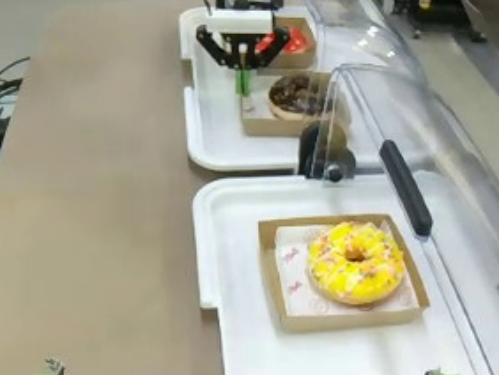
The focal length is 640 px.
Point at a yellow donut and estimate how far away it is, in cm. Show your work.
Pixel: (358, 269)
Endpoints: (308, 264), (404, 264)
Span in the image = 404 − 308 = 96 px
Real span ≈ 9.3 cm
Distance from the camera = focal length × real span ÷ span in the image = 640 × 9.3 ÷ 96 = 62.0 cm
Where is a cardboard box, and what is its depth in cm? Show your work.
Pixel: (404, 305)
Endpoints: (264, 278), (415, 265)
Span in the image = √((415 − 264)² + (278 − 265)²) = 152 px
Real span ≈ 15.0 cm
Distance from the camera = focal length × real span ÷ span in the image = 640 × 15.0 ÷ 152 = 63.2 cm
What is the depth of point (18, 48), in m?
2.71
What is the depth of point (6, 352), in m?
0.56
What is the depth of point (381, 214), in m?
0.65
